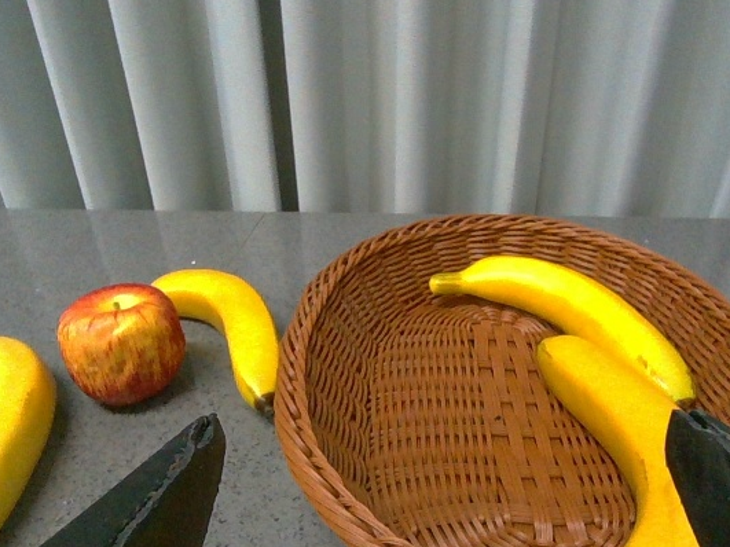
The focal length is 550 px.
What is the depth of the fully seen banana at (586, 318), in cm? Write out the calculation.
True size ~ 16.2 cm
Edges: (469, 266), (685, 363)
Size in pixels = sqrt((685 - 469)**2 + (363 - 266)**2) = 237 px
Distance = focal length * true size / size in pixels = 550 * 16.2 / 237 = 37.6 cm
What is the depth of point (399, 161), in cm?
62.8
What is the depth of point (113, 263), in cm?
52.6
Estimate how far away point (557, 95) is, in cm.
60.9
